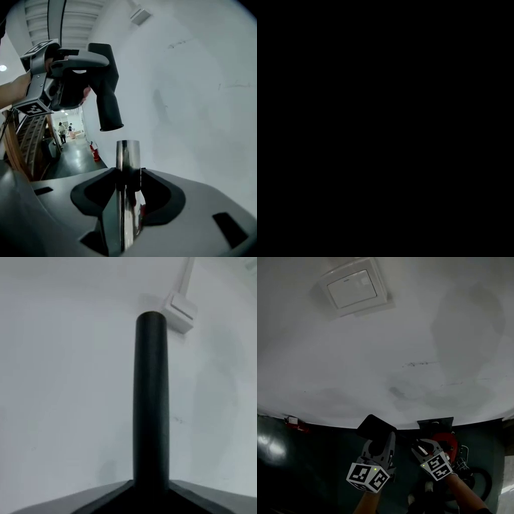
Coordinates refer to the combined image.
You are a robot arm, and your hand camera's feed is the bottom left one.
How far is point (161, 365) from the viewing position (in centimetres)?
8.7

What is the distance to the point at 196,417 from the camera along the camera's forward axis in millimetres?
302

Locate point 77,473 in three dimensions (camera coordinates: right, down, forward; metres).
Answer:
(-0.103, 0.160, 0.214)

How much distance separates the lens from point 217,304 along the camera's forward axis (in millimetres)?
431

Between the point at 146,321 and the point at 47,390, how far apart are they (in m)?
0.221

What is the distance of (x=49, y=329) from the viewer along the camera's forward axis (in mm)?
264

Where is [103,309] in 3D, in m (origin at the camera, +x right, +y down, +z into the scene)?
(-0.060, -0.176, 0.303)

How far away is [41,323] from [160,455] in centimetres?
33.1

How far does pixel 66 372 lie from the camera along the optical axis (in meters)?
0.254

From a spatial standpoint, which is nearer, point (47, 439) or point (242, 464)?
point (47, 439)

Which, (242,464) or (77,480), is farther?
(242,464)

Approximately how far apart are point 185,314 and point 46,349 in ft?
1.030

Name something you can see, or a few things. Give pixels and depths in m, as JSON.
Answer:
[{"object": "black nozzle", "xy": [151, 414], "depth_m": 0.078}]

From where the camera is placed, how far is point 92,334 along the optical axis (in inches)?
11.15

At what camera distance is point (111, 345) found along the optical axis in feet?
0.943

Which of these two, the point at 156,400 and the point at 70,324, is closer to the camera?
the point at 156,400

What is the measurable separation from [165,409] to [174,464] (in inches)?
10.32

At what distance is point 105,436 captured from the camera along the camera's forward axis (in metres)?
0.243
